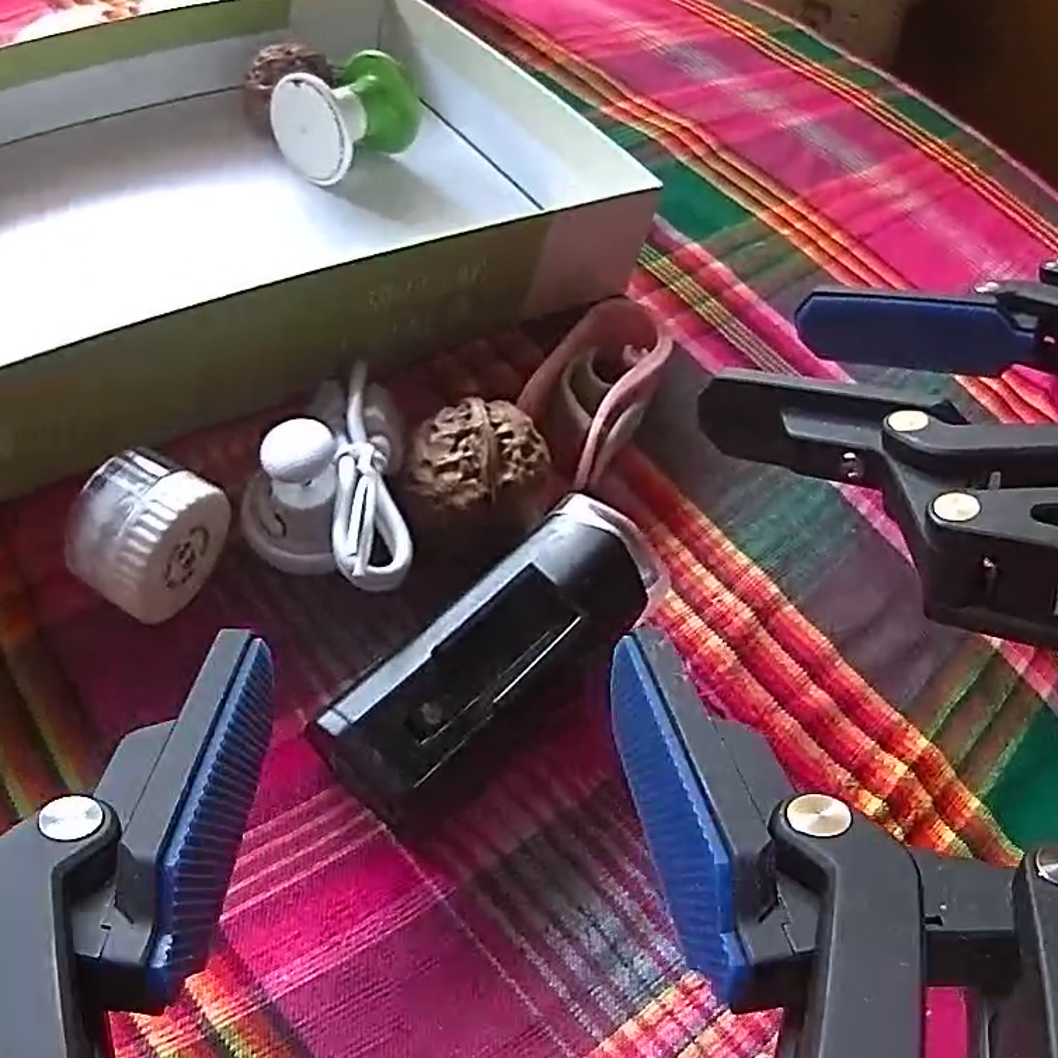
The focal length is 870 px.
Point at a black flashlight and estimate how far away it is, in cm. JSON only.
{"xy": [489, 667], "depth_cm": 13.3}
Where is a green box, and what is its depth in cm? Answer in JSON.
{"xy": [553, 253], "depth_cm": 19.8}
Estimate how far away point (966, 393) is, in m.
0.224
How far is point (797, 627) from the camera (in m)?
0.166
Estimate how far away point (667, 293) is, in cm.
23.2
